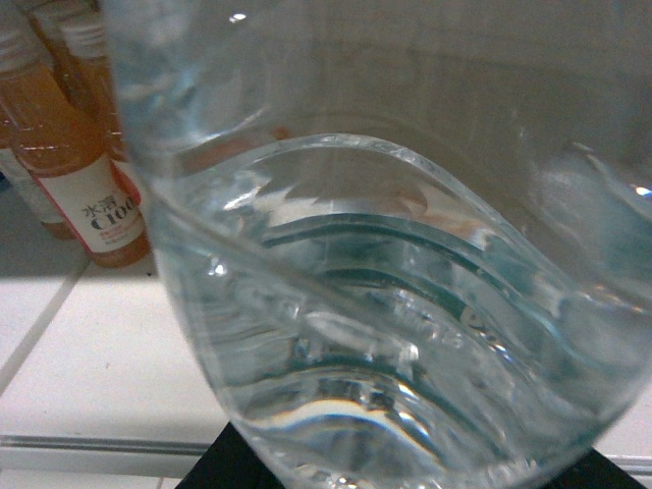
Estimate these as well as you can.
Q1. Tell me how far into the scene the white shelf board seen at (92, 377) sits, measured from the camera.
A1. 31.3 centimetres

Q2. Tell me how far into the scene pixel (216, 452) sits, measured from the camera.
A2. 7.1 centimetres

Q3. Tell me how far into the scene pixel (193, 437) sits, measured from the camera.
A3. 27.6 centimetres

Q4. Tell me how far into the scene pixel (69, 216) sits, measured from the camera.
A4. 33.8 centimetres

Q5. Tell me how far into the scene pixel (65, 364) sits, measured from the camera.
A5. 32.4 centimetres

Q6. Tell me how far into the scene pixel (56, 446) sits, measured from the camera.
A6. 28.5 centimetres

